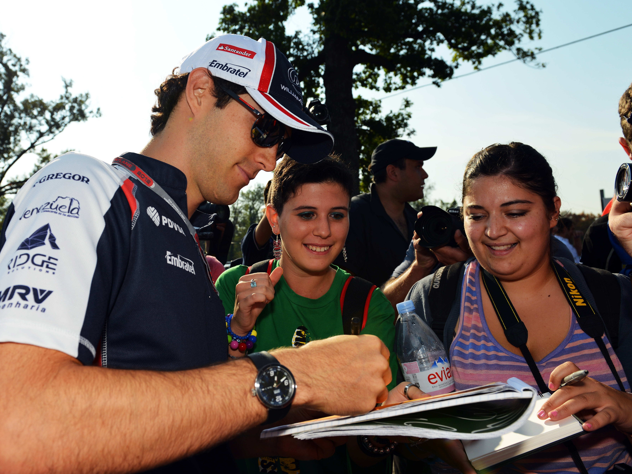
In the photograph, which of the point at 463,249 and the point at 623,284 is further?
the point at 463,249

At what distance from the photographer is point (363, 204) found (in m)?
4.75

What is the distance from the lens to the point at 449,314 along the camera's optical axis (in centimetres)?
229

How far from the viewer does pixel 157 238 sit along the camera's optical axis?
1254 millimetres

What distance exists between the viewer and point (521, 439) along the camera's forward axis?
131 cm

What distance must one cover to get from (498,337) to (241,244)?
2.89 meters

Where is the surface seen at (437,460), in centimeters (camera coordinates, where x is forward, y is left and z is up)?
(208, -57, -104)

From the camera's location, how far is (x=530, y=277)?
2.39 m

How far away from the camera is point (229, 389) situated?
0.99 meters

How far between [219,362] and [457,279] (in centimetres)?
168

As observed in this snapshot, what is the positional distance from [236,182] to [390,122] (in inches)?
680

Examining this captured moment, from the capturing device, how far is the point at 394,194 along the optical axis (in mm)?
4871

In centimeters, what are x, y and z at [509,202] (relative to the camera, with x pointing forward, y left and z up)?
(232, -100, 18)

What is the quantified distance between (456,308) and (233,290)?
120cm

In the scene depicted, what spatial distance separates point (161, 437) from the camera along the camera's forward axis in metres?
0.90

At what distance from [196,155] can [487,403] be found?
1.23 meters

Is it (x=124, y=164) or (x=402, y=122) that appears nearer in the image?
(x=124, y=164)

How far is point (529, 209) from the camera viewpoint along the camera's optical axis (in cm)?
232

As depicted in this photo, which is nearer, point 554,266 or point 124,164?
point 124,164

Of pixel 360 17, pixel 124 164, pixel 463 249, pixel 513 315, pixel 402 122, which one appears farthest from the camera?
pixel 402 122

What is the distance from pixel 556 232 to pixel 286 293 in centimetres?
343

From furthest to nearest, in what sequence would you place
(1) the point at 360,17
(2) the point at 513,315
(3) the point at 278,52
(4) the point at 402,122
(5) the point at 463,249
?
(4) the point at 402,122, (1) the point at 360,17, (5) the point at 463,249, (2) the point at 513,315, (3) the point at 278,52

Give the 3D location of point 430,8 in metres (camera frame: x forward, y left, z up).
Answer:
(13.44, -3.43, 6.89)
